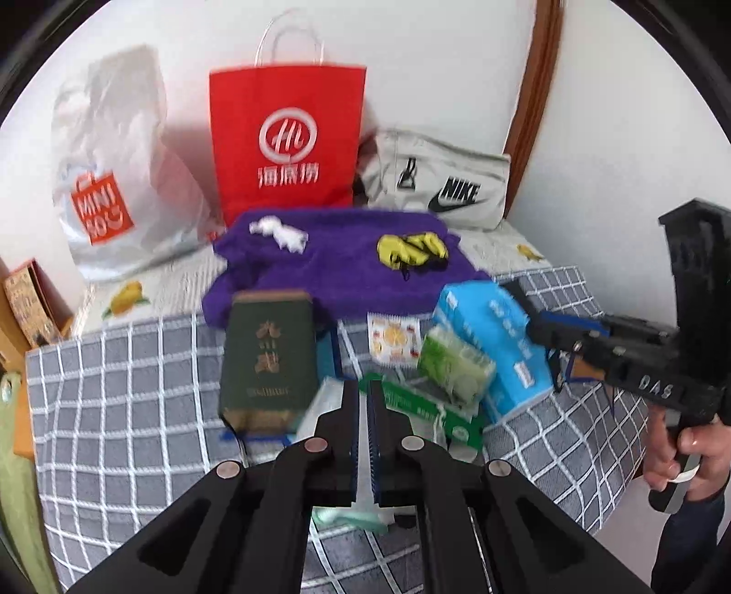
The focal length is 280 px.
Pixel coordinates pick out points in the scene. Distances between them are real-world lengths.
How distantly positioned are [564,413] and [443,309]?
202 millimetres

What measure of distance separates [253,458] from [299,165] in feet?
1.30

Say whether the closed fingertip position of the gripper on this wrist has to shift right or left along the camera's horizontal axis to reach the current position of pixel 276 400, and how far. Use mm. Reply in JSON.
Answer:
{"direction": "left", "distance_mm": 60}

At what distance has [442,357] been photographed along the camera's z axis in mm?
256

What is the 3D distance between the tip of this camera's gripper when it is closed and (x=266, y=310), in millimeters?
144

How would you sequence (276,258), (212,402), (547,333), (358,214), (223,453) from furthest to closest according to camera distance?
(358,214) → (276,258) → (212,402) → (223,453) → (547,333)

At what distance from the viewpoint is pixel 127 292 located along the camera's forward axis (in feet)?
1.00

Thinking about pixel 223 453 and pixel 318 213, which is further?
pixel 318 213

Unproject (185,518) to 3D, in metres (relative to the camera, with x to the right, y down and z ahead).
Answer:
(-0.043, 0.049, 0.046)

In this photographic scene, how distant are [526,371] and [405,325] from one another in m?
0.15

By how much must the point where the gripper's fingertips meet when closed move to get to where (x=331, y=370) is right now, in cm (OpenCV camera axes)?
(-3.0, 1.9, 15.0)

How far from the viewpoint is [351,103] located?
32.7 centimetres

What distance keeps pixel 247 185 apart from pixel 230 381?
1.070 feet

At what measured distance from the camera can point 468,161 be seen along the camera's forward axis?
45.9 cm

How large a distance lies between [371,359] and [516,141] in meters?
0.72

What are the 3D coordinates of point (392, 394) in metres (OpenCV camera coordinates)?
(0.029, 0.069, 0.245)

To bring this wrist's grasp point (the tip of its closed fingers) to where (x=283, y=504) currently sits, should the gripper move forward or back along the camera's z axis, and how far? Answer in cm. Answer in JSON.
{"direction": "back", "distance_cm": 7.6}

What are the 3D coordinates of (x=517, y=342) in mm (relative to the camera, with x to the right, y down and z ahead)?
(161, 26, 257)

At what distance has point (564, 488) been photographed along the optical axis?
7.73 inches

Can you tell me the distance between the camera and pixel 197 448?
0.20 m

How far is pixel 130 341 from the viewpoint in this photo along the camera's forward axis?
0.786 feet

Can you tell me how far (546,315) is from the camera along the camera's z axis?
16.3cm

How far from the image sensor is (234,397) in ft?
0.60

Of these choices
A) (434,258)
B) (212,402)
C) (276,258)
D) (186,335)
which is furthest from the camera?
(434,258)

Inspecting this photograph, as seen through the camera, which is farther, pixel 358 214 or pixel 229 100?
pixel 358 214

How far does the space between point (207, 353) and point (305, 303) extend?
121 mm
